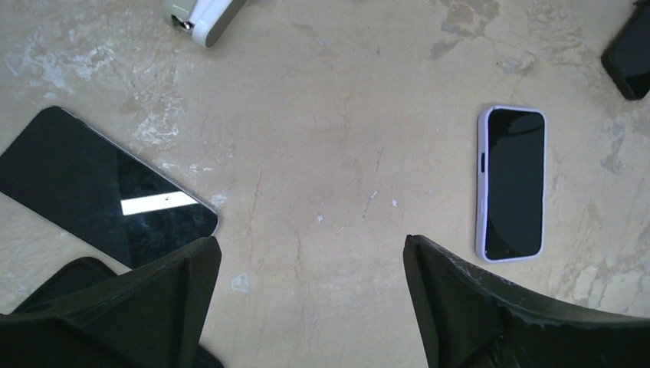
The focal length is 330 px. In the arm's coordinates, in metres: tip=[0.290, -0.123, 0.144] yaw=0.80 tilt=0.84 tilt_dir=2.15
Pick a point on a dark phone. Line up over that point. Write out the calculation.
Dark phone: at (626, 57)
Spot straight below the gripper: (281, 214)
Offset right in the image ≈ 0.368 m
Offset up in the image ≈ 0.164 m
Image right, in the arm's axes = (cos(yaw), sin(yaw)) = (cos(0.80), sin(0.80)) = (0.697, 0.717)
Image up, in the arm's axes = (-sin(yaw), cos(yaw)) = (-0.717, 0.697)
Move = offset right × image right + offset up × image up = 0.368 × (0.697, 0.717) + 0.164 × (-0.717, 0.697) = (0.139, 0.378) m
Target = tip + move = (0.290, -0.123) + (0.139, 0.378) = (0.429, 0.255) m
Distance to move = √(0.139² + 0.378²) = 0.403 m
Lined up to begin with (within 0.02 m)? 0.403 ≥ 0.02, so no
